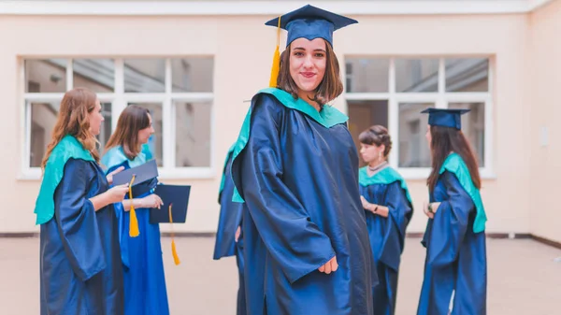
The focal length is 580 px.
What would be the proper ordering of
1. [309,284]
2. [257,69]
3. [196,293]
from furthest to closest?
1. [257,69]
2. [196,293]
3. [309,284]

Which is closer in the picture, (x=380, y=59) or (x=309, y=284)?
(x=309, y=284)

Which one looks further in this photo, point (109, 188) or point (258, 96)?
point (109, 188)

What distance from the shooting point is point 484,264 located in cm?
444

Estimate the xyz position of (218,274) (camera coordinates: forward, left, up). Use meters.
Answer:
(7.66, 0.82, -1.54)

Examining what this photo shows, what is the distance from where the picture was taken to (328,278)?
2.42 m

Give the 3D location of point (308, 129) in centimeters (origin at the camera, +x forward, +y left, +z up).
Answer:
(255, -12, 12)

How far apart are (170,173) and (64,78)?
278 centimetres

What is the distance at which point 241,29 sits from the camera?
1100 cm

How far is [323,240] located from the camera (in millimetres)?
2357

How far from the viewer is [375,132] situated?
507 cm

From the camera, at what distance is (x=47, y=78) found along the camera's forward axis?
37.1ft

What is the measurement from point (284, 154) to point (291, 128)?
117 millimetres

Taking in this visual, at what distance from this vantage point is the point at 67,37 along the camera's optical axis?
1095cm

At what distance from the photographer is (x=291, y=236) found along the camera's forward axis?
2346 millimetres

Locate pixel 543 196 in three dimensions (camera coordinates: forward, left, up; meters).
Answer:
(10.30, -4.67, -0.70)

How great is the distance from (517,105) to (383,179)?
6948 mm

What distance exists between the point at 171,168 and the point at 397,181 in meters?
7.10

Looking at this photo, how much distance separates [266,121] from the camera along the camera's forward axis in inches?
97.9

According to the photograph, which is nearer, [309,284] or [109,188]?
[309,284]

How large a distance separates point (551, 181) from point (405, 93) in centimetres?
310

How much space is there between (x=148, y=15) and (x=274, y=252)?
9.42m

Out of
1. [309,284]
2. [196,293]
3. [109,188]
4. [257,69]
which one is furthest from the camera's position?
[257,69]
